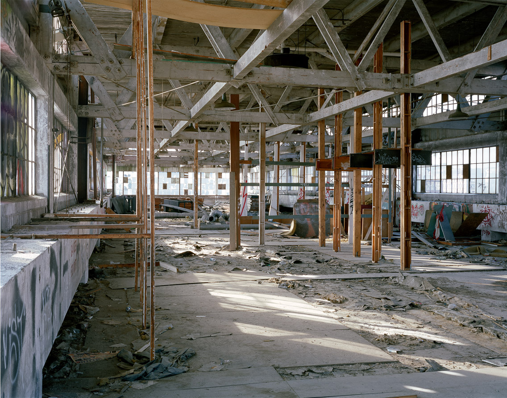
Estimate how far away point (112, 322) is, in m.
6.082
